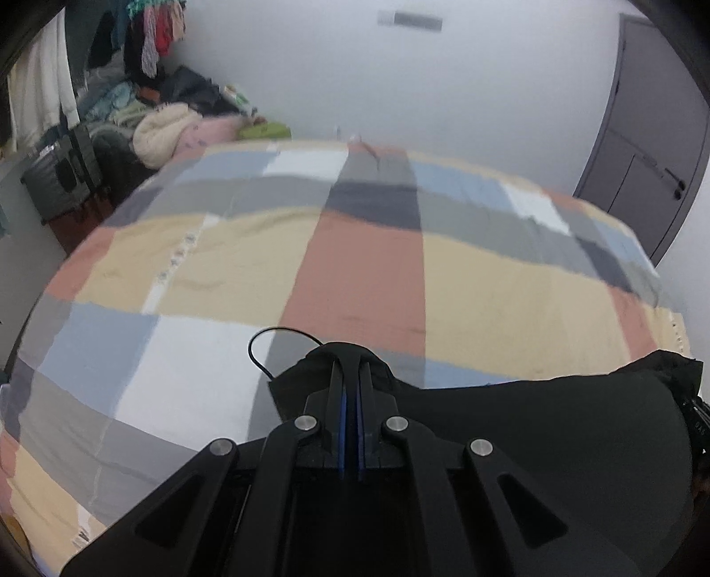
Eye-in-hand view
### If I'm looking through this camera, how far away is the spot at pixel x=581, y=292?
The camera is 37.6 cm from the spot at pixel x=581, y=292.

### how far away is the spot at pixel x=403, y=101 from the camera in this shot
Approximately 124.1 cm.

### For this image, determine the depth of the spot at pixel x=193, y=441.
About 21.6 cm.

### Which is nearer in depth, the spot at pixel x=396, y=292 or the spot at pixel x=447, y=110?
Closer: the spot at pixel x=396, y=292

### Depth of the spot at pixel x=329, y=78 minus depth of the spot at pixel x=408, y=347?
About 87.3 cm further away.

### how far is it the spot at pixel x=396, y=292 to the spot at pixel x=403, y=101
144.5 cm

